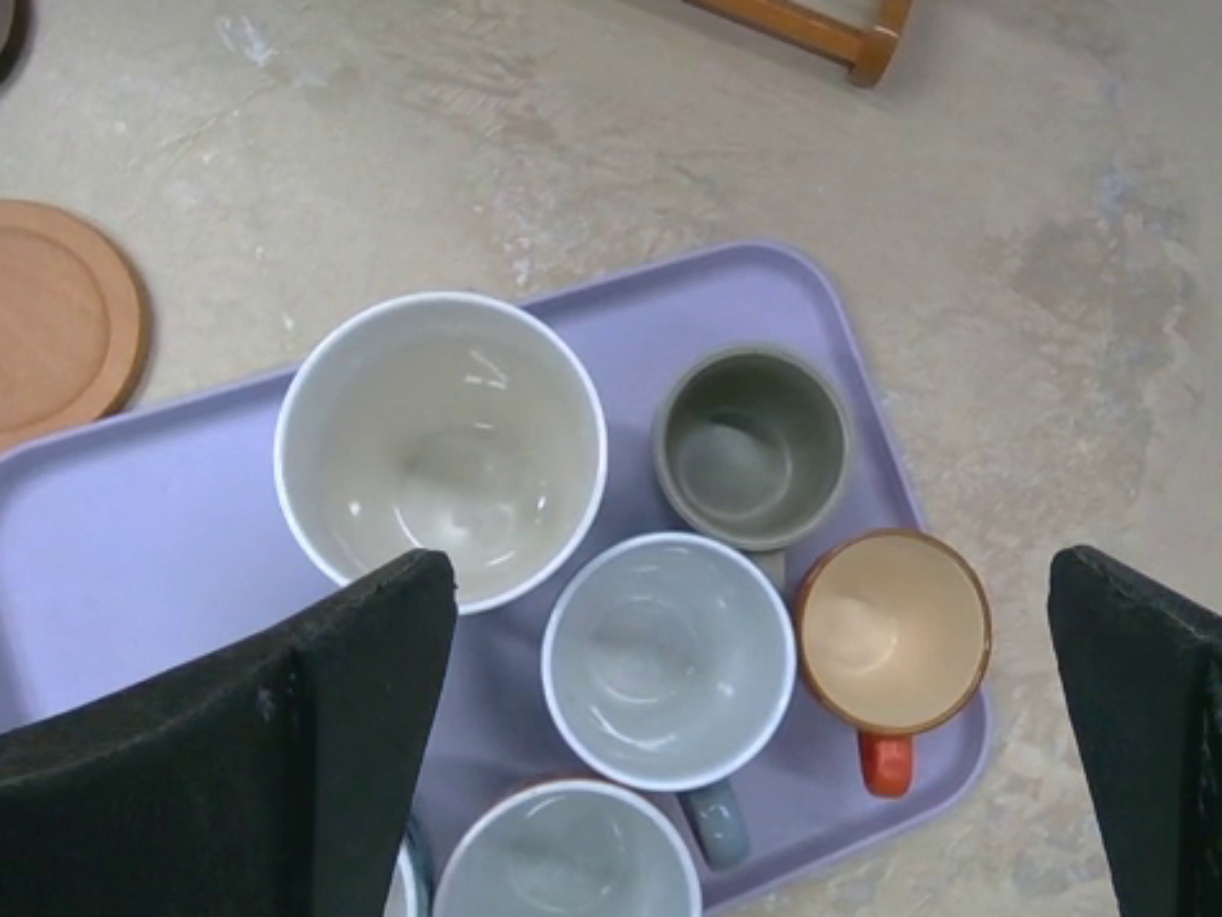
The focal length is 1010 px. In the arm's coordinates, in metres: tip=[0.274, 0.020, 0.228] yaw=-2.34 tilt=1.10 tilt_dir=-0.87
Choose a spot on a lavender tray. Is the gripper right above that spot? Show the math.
Lavender tray: pixel (121, 546)
Where the gripper would land: (647, 617)
Offset right in the picture ≈ -0.172 m
Offset up in the picture ≈ 0.023 m
Picture right, in the arm's axes = (cos(yaw), sin(yaw)) = (cos(-2.34), sin(-2.34)) = (-0.696, -0.718)
Picture up, in the arm's axes = (-sin(yaw), cos(yaw)) = (0.718, -0.696)
Move = offset right · picture right + offset up · picture up = -0.172 · (-0.696, -0.718) + 0.023 · (0.718, -0.696) = (0.136, 0.107) m
Goal = tip + move = (0.274, 0.020) + (0.136, 0.107) = (0.410, 0.127) m
Distance to move = √(0.136² + 0.107²) = 0.173 m
Lined up (within 0.02 m)? 0.173 ≥ 0.02, so no
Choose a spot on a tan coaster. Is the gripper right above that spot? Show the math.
Tan coaster: pixel (32, 303)
Where the gripper would land: (647, 617)
Offset right in the picture ≈ -0.207 m
Offset up in the picture ≈ 0.103 m
Picture right, in the arm's axes = (cos(yaw), sin(yaw)) = (cos(-2.34), sin(-2.34)) = (-0.696, -0.718)
Picture up, in the arm's axes = (-sin(yaw), cos(yaw)) = (0.718, -0.696)
Move = offset right · picture right + offset up · picture up = -0.207 · (-0.696, -0.718) + 0.103 · (0.718, -0.696) = (0.218, 0.077) m
Goal = tip + move = (0.274, 0.020) + (0.218, 0.077) = (0.492, 0.097) m
Distance to move = √(0.218² + 0.077²) = 0.231 m
Lined up (within 0.02 m)? 0.231 ≥ 0.02, so no
